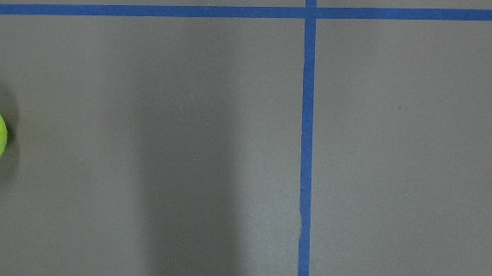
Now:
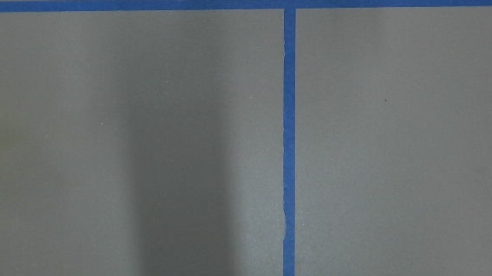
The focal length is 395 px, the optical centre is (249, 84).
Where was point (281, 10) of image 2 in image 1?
[302, 20]
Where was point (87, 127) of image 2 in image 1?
[114, 126]
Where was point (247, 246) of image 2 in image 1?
[264, 244]
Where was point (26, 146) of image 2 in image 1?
[55, 142]
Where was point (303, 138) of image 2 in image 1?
[320, 142]
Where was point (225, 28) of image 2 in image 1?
[249, 35]
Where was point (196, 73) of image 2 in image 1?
[220, 76]
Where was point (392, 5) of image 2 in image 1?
[407, 18]
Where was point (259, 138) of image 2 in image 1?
[278, 140]
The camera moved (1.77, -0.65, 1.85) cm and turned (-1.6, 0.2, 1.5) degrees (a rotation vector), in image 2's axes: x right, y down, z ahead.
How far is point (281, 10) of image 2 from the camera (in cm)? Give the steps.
Match in image 1: (302, 20)
Lens distortion: small
Corrected for the turn = (302, 20) rotated by (1.6, -0.2, -1.5) degrees = (299, 7)
Parallax in x = 299 − 281 = 18 px
Pixels from centre = 299 − 249 = 50 px
Depth = (focal length × move right − pixels from centre × move ahead) / parallax = (395 × 1.77 − 50 × 1.85) / 18 = (699.15 − 92.5) / 18 = 606.65 / 18 = 33.7 cm
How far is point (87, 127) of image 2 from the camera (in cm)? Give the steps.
Match in image 1: (114, 126)
Lens distortion: small
Corrected for the turn = (114, 126) rotated by (1.6, -0.2, -1.5) degrees = (114, 118)
Parallax in x = 114 − 87 = 27 px
Pixels from centre = 114 − 249 = -135 px
Depth = (focal length × move right − pixels from centre × move ahead) / parallax = (395 × 1.77 − (-135) × 1.85) / 27 = (699.15 − (-249.75)) / 27 = 948.9 / 27 = 35.1 cm
